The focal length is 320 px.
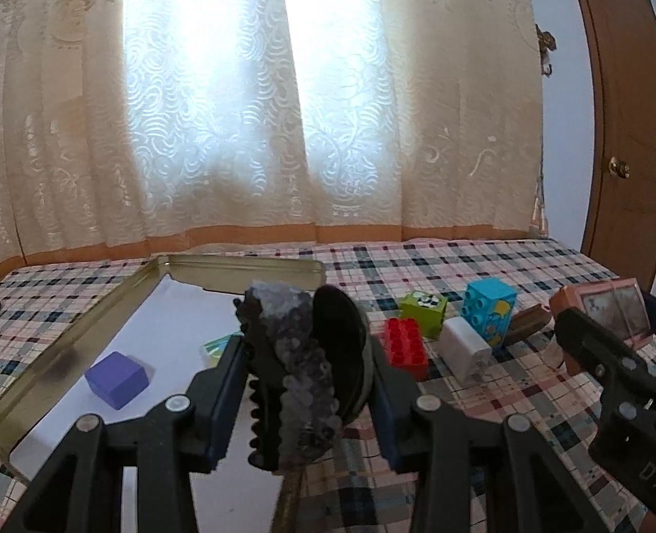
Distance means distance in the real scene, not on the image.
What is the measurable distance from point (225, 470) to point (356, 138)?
0.436 metres

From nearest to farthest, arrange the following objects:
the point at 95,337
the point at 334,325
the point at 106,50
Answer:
the point at 334,325, the point at 95,337, the point at 106,50

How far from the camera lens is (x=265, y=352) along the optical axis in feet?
0.334

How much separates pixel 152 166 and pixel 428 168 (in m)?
0.436

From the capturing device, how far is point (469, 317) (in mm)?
251

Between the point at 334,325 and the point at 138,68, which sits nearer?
the point at 334,325

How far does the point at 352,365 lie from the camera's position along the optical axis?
0.313 ft

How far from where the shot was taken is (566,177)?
59.4cm

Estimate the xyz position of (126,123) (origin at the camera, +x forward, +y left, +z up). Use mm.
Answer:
(355, 291, 212)

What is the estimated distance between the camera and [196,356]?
242 mm

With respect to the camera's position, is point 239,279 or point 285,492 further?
point 239,279

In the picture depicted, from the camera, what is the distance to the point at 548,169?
0.572 metres

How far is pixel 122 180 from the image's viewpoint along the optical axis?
15.77 inches

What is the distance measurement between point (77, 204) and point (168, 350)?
1.228 feet

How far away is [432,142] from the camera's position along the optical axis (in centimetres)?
46.4

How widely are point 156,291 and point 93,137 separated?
0.284 metres

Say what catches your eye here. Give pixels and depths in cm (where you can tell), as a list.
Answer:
- gold metal tray (56, 355): 16.7 cm
- pink box (610, 311)
- red brick (407, 347): 24.7 cm
- purple cube (118, 378): 18.0 cm
- wooden door (630, 119)
- green-white card (218, 350)

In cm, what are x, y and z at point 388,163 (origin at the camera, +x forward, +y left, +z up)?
(46.3, -9.5, 15.9)
